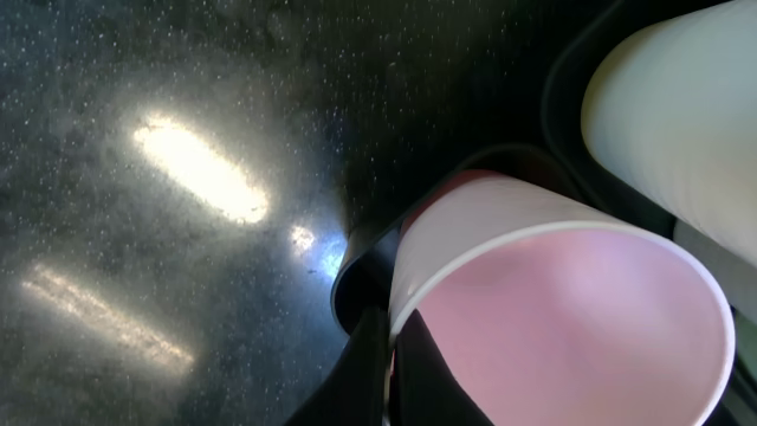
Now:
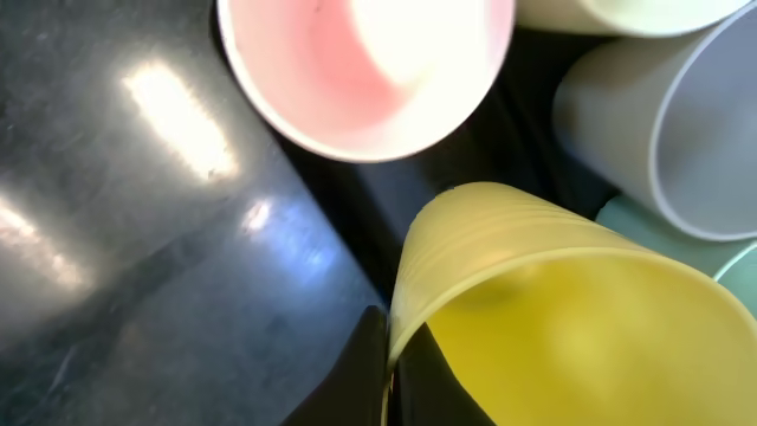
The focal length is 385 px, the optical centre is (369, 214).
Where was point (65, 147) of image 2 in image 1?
[182, 382]
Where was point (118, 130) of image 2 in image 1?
[230, 355]
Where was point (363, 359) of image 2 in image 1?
on the gripper
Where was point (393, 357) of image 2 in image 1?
on the gripper
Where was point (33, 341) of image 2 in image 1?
out of view
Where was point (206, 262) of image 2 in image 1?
out of view
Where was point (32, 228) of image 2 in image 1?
out of view
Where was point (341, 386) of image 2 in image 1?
on the gripper
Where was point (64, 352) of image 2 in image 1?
out of view
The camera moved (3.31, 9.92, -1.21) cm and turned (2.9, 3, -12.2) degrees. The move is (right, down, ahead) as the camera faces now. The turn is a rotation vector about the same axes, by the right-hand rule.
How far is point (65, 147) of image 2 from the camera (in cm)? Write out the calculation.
Same point in image 1: (182, 382)
Lens distortion: small
Without the rotation = (182, 382) rotated by (-2.9, -3, 12.2) degrees = (117, 363)
Shift in y = 363 − 147 = 216 px
Pixels from centre = 363 − 214 = 149 px
Depth = (focal length × move down − pixels from centre × move ahead) ÷ shift = (385 × 9.92 − 149 × (-1.21)) ÷ 216 = (3819.2 − (-180.29)) ÷ 216 = 3999.49 ÷ 216 = 18.5 cm
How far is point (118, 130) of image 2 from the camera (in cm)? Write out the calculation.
Same point in image 1: (230, 355)
Lens distortion: small
Without the rotation = (230, 355) rotated by (-2.9, -3, 12.2) degrees = (174, 344)
Shift in y = 344 − 130 = 214 px
Pixels from centre = 344 − 214 = 130 px
Depth = (focal length × move down − pixels from centre × move ahead) ÷ shift = (385 × 9.92 − 130 × (-1.21)) ÷ 214 = (3819.2 − (-157.3)) ÷ 214 = 3976.5 ÷ 214 = 18.6 cm
